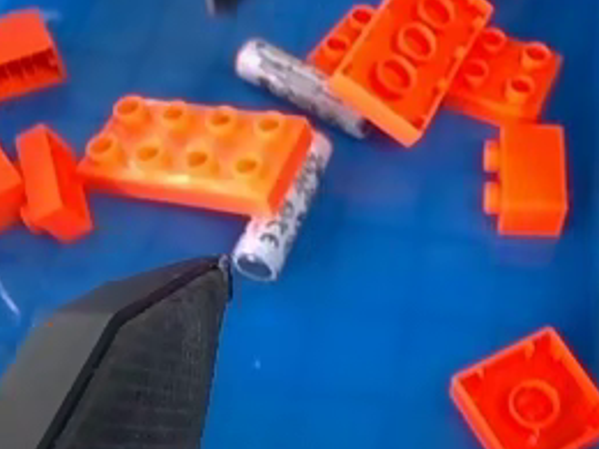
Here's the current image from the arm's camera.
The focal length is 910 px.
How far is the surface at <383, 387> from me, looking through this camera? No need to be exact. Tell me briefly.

Its depth is about 23 centimeters.

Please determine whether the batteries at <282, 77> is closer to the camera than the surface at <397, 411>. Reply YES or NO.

NO

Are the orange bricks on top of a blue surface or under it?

On

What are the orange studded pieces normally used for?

Building things in play

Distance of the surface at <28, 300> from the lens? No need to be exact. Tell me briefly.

The surface at <28, 300> sits about 25 centimeters away.

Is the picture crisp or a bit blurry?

A bit blurry

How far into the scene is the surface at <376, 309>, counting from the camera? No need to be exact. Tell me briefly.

Maybe 24 centimeters.

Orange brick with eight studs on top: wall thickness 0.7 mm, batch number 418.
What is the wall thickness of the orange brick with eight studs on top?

The wall thickness of that brick is 0.7 mm.

